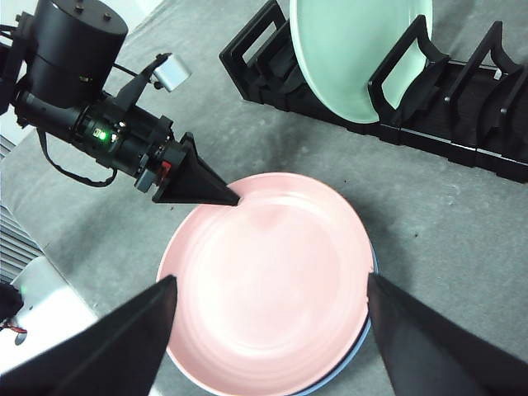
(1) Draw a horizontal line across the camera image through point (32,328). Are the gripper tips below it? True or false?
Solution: False.
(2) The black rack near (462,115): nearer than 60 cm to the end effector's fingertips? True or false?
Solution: True.
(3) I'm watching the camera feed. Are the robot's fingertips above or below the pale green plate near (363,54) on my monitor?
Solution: Below.
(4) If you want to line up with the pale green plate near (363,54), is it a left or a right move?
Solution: Right.
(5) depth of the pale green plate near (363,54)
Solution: 39.8 cm.
